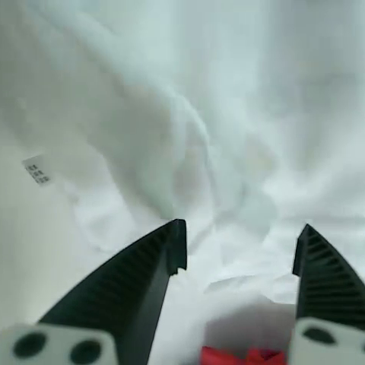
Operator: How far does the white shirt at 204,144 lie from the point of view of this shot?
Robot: 15.9 centimeters
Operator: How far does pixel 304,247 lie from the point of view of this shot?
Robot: 11.0 centimeters
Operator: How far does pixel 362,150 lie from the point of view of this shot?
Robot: 15.6 centimeters
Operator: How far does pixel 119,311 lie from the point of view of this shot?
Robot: 8.7 centimeters
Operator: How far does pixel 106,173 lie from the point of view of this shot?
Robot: 16.7 centimeters
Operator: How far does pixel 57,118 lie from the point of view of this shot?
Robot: 15.8 centimeters
